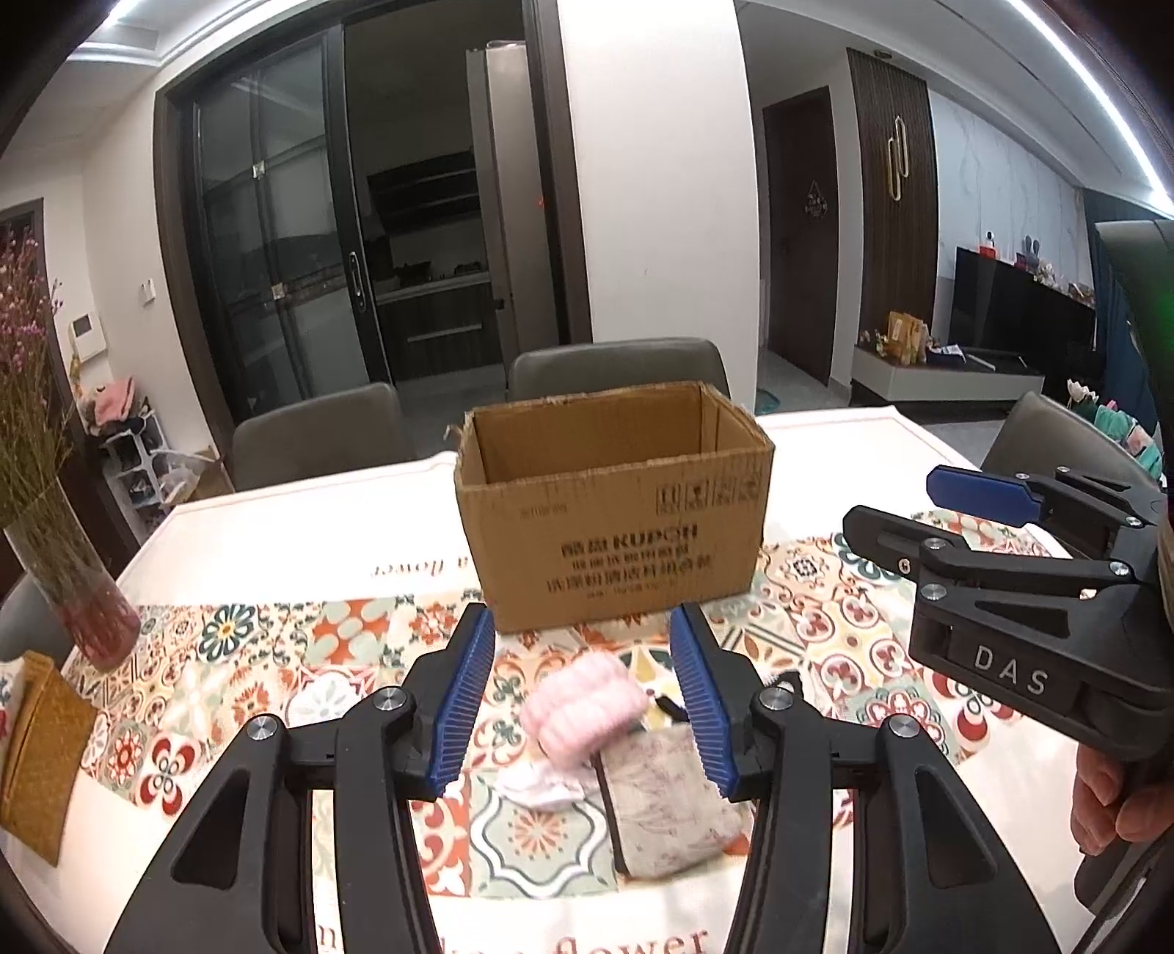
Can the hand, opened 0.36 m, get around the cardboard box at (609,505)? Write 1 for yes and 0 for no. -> 1
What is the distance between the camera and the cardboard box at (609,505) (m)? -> 0.309 m
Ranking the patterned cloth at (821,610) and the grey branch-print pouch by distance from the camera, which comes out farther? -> the patterned cloth
